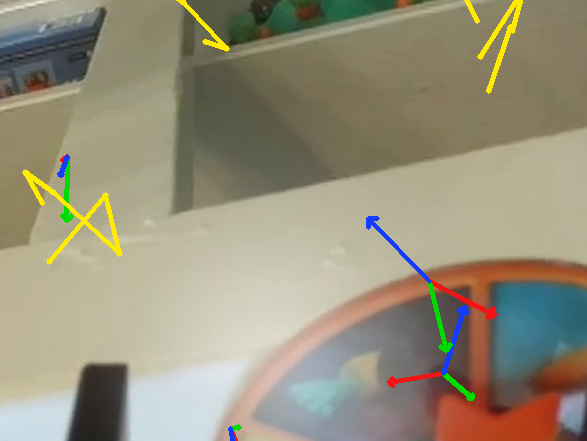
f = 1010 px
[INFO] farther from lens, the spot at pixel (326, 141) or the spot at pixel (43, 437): The spot at pixel (326, 141)
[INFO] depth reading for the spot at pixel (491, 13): 55.4 centimetres
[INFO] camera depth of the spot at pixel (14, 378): 17.1 centimetres
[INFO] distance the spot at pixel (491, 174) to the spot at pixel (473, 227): 2.5 centimetres
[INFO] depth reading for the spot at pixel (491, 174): 21.3 centimetres
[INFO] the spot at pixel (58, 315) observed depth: 18.9 centimetres
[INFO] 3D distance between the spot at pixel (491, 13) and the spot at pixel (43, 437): 43.3 centimetres
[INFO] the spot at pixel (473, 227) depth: 19.1 centimetres
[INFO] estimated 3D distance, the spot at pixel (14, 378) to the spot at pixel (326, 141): 41.4 centimetres
